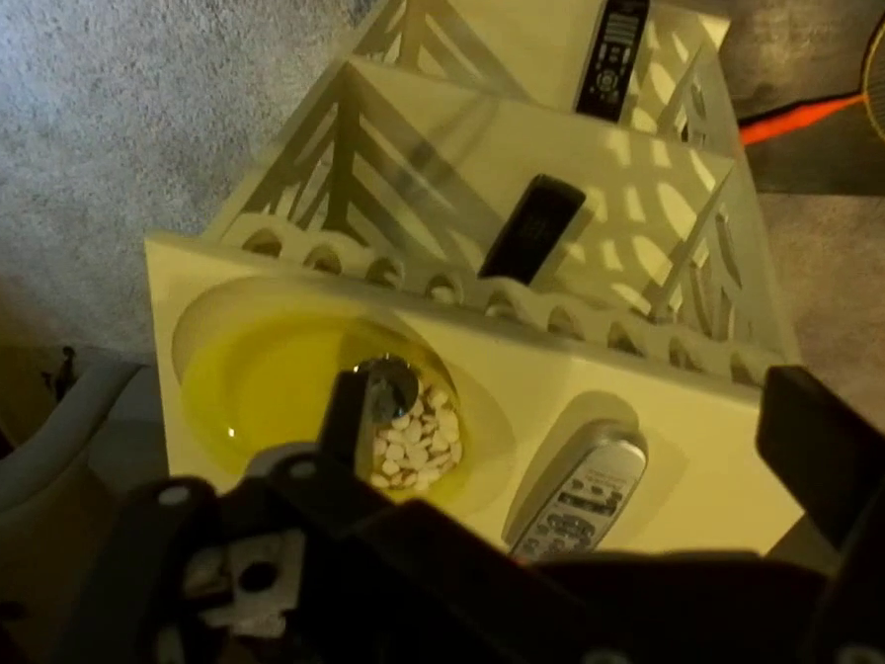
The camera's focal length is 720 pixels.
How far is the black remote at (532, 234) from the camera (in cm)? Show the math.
Actual size ≈ 5.3 cm
Endpoints: (509, 220), (552, 247)
Apparent size = √((552 − 509)² + (247 − 220)²) = 51 px
Distance = focal length × actual size ÷ apparent size = 720 × 5.3 ÷ 51 = 74.8 cm
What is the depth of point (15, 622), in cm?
215.2
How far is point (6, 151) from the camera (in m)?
1.861
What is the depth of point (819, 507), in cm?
13.7
